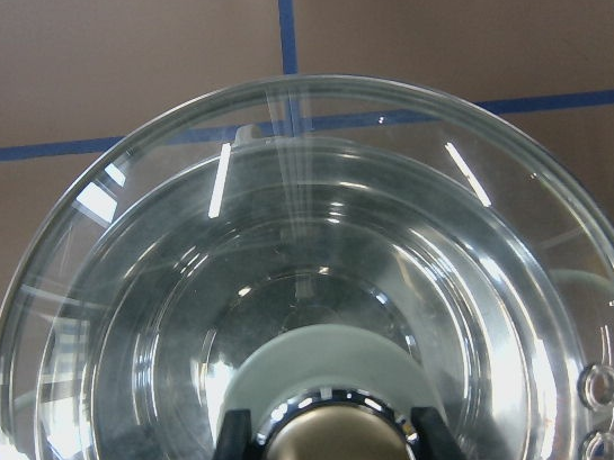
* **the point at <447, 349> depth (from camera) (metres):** 0.222
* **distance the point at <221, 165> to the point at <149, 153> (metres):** 0.028
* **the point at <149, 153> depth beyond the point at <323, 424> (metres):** 0.069
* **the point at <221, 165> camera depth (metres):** 0.211
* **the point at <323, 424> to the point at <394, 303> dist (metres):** 0.102
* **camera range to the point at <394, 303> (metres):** 0.229
